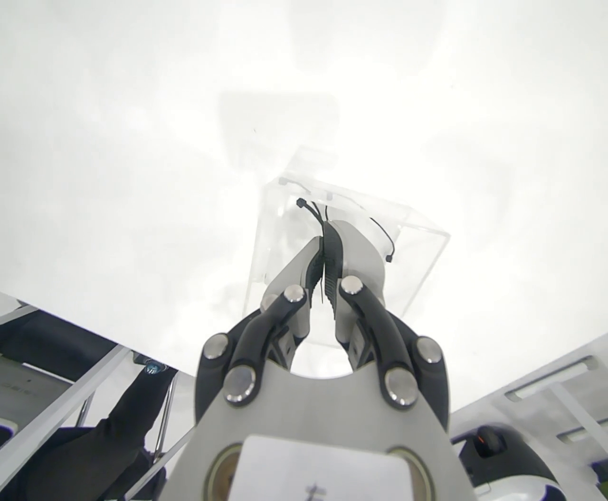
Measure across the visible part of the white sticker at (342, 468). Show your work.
Actual span ~ 3.4 cm
Opposite edges: (237, 468), (408, 468)
Span in the image = 408 - 237 = 171 px
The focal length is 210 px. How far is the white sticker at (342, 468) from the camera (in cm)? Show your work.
Depth = focal length * actual span / span in the image = 210 * 3.4 / 171 = 4.2 cm
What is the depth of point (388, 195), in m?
0.138
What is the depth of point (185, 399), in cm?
137.2
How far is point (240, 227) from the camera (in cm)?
14.9
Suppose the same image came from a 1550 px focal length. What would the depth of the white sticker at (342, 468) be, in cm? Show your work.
Depth = focal length * actual span / span in the image = 1550 * 3.4 / 171 = 30.8 cm
